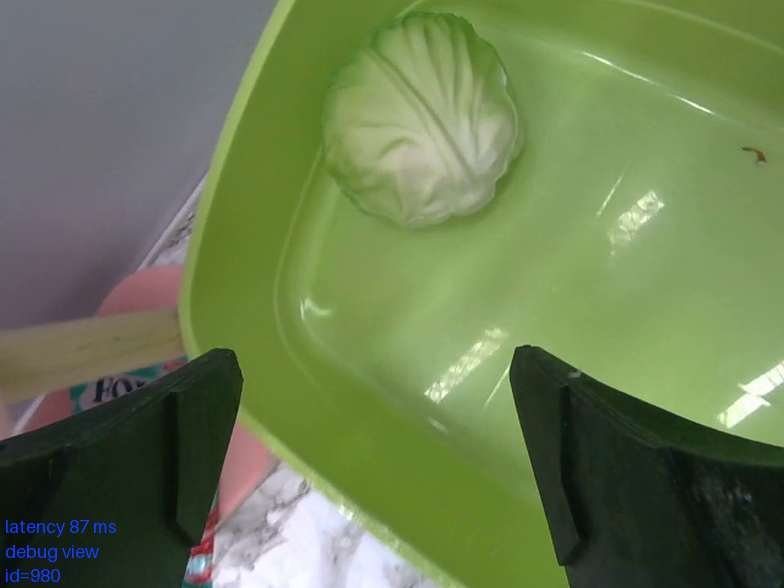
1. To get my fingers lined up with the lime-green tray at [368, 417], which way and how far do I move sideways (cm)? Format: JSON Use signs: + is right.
{"right_cm": -1.0}
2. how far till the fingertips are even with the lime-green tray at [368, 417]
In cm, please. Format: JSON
{"result_cm": 5.4}
